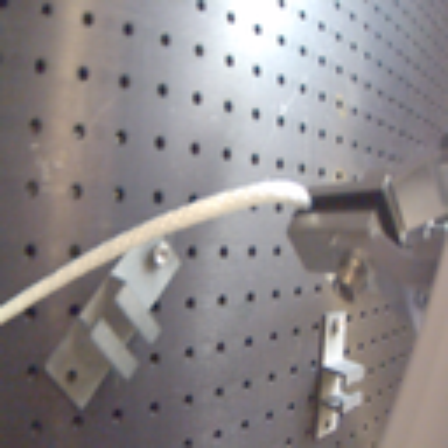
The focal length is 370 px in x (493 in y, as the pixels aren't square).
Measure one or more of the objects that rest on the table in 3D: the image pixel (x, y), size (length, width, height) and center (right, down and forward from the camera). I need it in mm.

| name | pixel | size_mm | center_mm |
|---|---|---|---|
| silver metal bracket | [92, 348] | [88, 30, 29] | [-56, 39, 189] |

